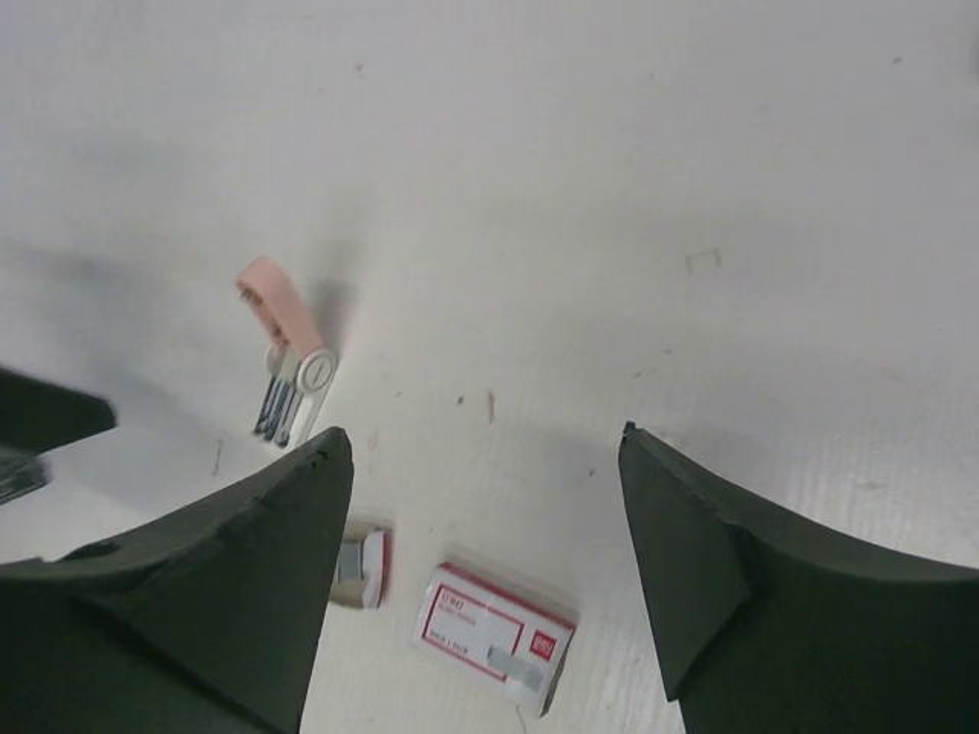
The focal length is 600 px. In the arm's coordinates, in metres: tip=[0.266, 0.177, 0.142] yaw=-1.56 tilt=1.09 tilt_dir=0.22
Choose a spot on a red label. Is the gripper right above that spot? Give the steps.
Red label: at (542, 646)
Going straight down, the gripper lands at: (595, 454)
Error right in the picture ≈ -0.022 m
Error up in the picture ≈ -0.081 m
Picture right, in the arm's axes = (cos(yaw), sin(yaw)) = (cos(-1.56), sin(-1.56)) = (0.011, -1.000)
Picture up, in the arm's axes = (-sin(yaw), cos(yaw)) = (1.000, 0.011)
Move = error right · picture right + error up · picture up = -0.022 · (0.011, -1.000) + (-0.081) · (1.000, 0.011) = (-0.081, 0.021) m
Goal = tip + move = (0.266, 0.177) + (-0.081, 0.021) = (0.185, 0.198) m
Distance to move = √((-0.081)² + 0.021²) = 0.084 m
Lined up (within 0.02 m)? 0.084 ≥ 0.02, so no
